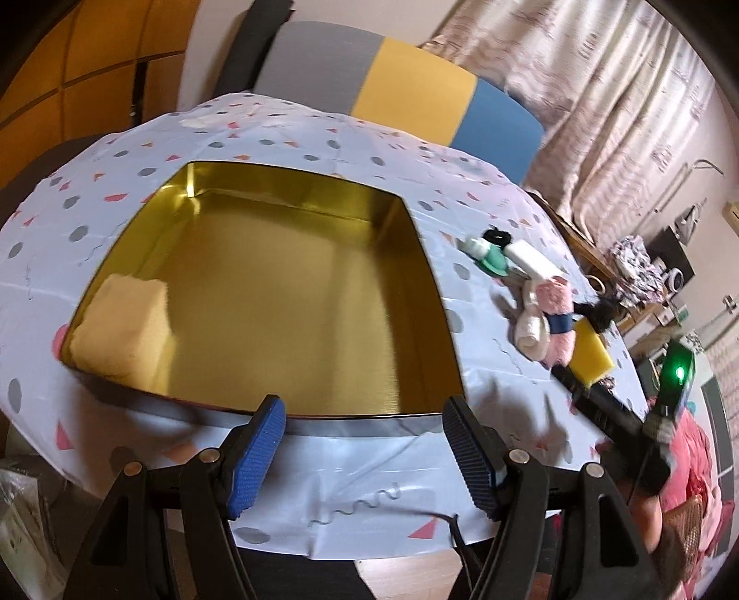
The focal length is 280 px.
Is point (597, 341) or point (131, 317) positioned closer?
point (131, 317)

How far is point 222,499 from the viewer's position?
0.06m

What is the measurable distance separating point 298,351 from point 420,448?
125 mm

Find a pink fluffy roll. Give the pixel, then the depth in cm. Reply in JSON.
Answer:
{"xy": [554, 296], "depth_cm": 31.2}

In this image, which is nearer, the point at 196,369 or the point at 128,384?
the point at 128,384

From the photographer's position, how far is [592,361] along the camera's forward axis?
0.33 m

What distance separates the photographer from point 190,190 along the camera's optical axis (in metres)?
0.28

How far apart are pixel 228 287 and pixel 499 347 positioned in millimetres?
304

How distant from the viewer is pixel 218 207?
0.29 m

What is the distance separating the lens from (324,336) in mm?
239

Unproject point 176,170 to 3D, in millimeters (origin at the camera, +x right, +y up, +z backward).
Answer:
(-280, 227, -311)

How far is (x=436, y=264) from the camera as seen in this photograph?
1.207 feet

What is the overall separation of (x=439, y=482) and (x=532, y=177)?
148.8cm

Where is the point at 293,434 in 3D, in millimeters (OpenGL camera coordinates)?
(-47, -77, -179)

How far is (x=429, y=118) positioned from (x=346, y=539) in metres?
1.14

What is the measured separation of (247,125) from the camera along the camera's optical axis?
46.3 centimetres

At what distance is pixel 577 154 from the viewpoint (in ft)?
2.73

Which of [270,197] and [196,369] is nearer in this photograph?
[196,369]

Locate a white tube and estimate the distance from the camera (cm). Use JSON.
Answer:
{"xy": [531, 259], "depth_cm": 39.7}

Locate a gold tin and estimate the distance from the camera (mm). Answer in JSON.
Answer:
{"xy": [296, 296], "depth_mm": 254}

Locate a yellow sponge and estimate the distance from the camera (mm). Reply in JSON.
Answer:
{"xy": [591, 353], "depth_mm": 330}

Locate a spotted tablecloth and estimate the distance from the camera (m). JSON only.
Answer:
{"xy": [277, 134], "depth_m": 0.468}

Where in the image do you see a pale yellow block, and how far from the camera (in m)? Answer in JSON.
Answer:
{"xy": [125, 328], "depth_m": 0.134}
